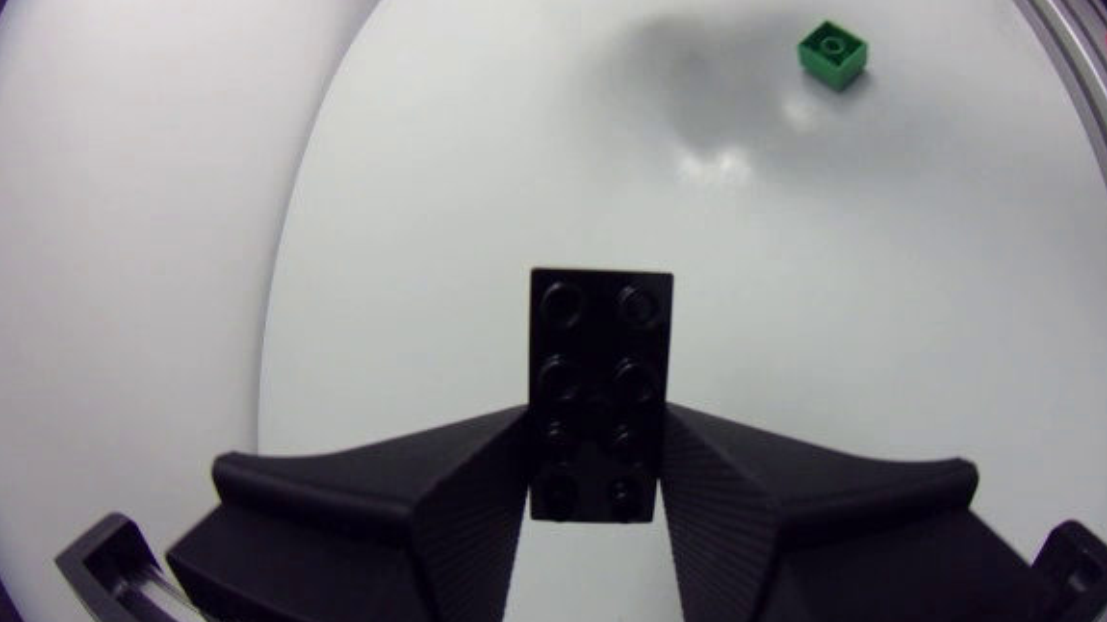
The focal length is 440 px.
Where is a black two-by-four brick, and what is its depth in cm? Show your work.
Pixel: (603, 376)
Endpoints: (529, 393), (664, 400)
Span in the image = √((664 - 529)² + (400 - 393)²) = 135 px
Physical span ≈ 3.1 cm
Depth = focal length · physical span / span in the image = 440 · 3.1 / 135 = 10.1 cm
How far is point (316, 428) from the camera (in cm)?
37.4
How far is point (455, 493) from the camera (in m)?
0.051
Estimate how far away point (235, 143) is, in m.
0.457
